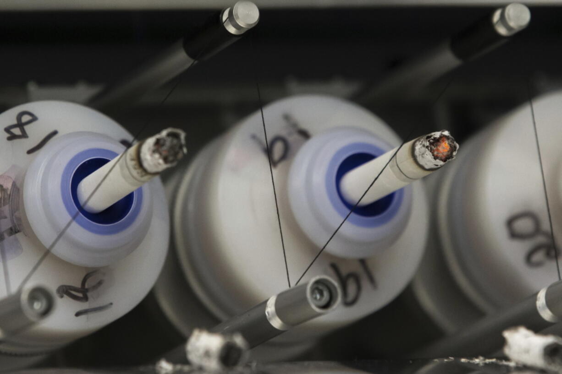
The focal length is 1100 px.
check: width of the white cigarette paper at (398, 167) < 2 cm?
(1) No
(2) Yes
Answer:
2
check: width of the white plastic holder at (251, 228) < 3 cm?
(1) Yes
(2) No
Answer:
2
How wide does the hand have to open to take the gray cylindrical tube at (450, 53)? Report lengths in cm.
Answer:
0.7 cm
